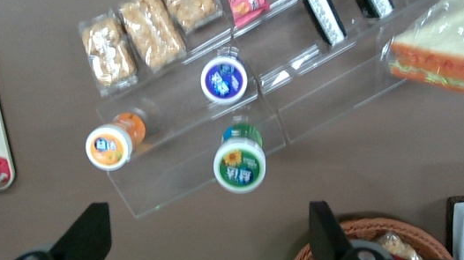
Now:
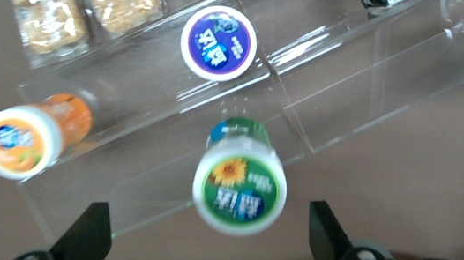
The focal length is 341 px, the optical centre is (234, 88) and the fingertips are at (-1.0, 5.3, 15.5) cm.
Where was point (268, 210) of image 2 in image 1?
[256, 178]
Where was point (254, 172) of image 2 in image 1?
[246, 157]
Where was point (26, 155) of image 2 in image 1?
[112, 155]
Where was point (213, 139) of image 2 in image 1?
[225, 138]
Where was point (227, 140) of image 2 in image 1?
[231, 139]
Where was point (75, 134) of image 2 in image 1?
[137, 139]
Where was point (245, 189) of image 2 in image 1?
[242, 167]
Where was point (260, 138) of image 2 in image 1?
[251, 137]
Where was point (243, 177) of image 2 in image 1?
[240, 160]
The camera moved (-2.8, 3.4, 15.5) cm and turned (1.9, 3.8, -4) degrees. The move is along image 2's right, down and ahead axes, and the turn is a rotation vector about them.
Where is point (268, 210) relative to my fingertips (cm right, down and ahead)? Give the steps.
In image 1: (256, 178)
Lens distortion: small
With the camera's turn undone = (256, 178) rotated by (-1.9, -3.8, 4) degrees = (227, 191)
Disparity in x = 227 - 268 = -41 px
Pixels from centre = 227 - 234 = -7 px
Depth = (focal length * move right - pixels from centre * move ahead) / disparity = (341 * (-2.8) - (-7) * 15.5) / (-41) = (-954.8 - (-108.5)) / (-41) = -846.3 / (-41) = 20.6 cm
Right of the camera = (x - centre x) * depth / focal length = (268 - 234) * 20.6 / 341 = 2.1 cm
Down from the camera = (y - centre y) * depth / focal length = (210 - 88) * 20.6 / 341 = 7.4 cm
From the fingertips = (right, down, depth) - fingertips = (2.1, 7.4, 20.6) - (-1.0, 5.3, 15.5) = (3.1, 2.1, 5.1) cm
Would closing now pinch that exact spot? no
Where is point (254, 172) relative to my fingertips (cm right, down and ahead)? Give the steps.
In image 1: (246, 157)
Lens distortion: small
With the camera's turn undone = (246, 157) rotated by (-1.9, -3.8, 4) degrees = (218, 169)
Disparity in x = 218 - 254 = -36 px
Pixels from centre = 218 - 234 = -16 px
Depth = (focal length * move right - pixels from centre * move ahead) / disparity = (341 * (-2.8) - (-16) * 15.5) / (-36) = (-954.8 - (-248)) / (-36) = -706.8 / (-36) = 19.6 cm
Right of the camera = (x - centre x) * depth / focal length = (254 - 234) * 19.6 / 341 = 1.1 cm
Down from the camera = (y - centre y) * depth / focal length = (172 - 88) * 19.6 / 341 = 4.8 cm
From the fingertips = (right, down, depth) - fingertips = (1.1, 4.8, 19.6) - (-1.0, 5.3, 15.5) = (2.1, -0.5, 4.1) cm
Would closing now pinch that exact spot? no
